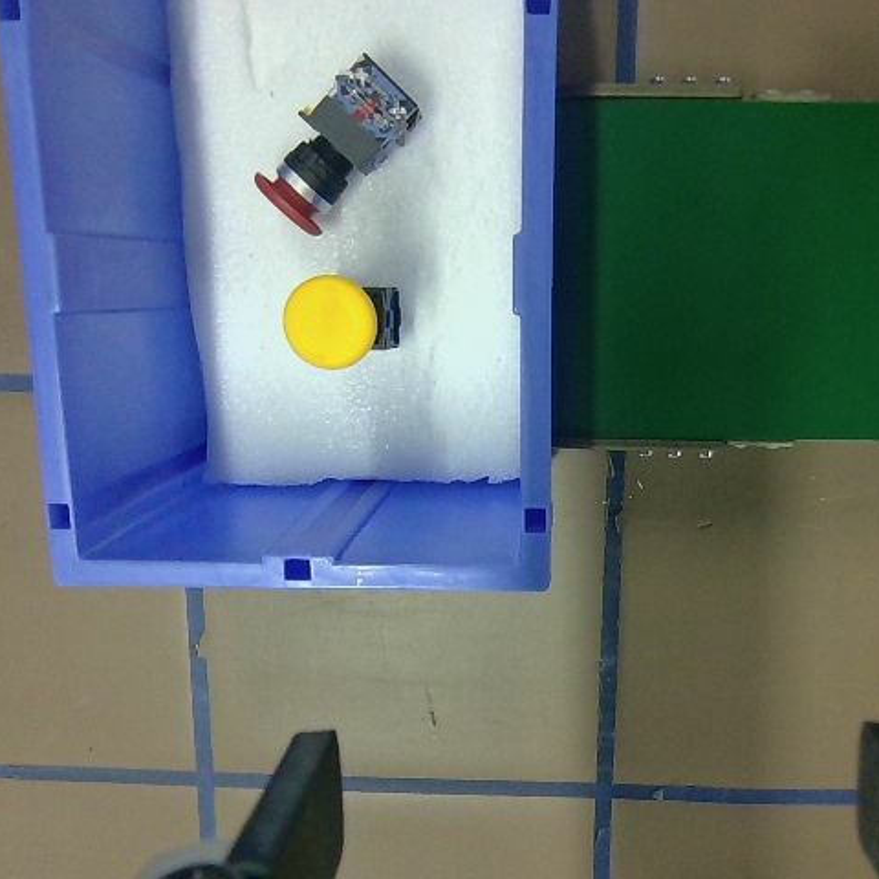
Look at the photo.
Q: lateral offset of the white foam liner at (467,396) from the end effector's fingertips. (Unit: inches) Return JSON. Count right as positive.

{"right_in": -1.7}

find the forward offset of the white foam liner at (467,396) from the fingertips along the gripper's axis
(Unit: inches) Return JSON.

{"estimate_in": 10.9}

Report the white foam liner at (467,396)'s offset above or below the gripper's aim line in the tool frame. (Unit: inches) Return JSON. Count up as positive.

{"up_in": 2.0}

